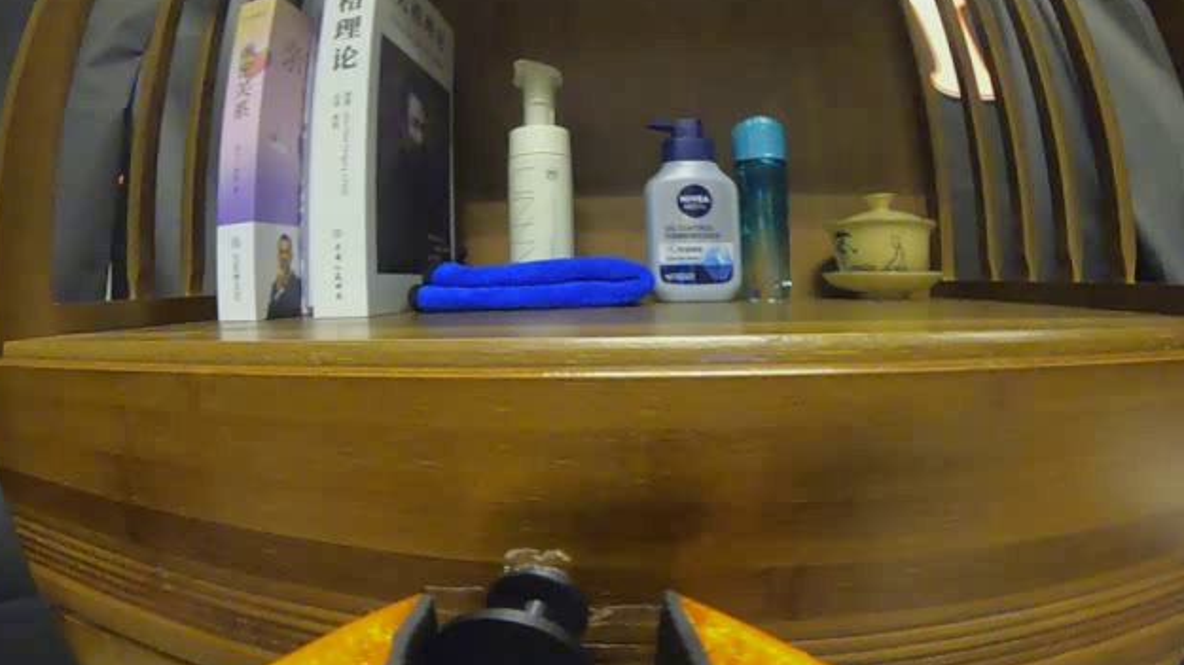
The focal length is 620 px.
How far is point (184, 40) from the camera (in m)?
0.31
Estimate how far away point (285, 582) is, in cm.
18.0
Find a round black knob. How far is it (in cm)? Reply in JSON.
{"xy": [518, 654], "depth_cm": 12.6}
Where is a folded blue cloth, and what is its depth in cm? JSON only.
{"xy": [533, 283], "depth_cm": 35.2}
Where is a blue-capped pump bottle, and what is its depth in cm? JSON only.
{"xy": [694, 218], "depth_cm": 37.9}
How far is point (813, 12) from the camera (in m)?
0.44
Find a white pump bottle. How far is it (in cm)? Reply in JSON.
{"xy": [537, 169], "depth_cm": 39.7}
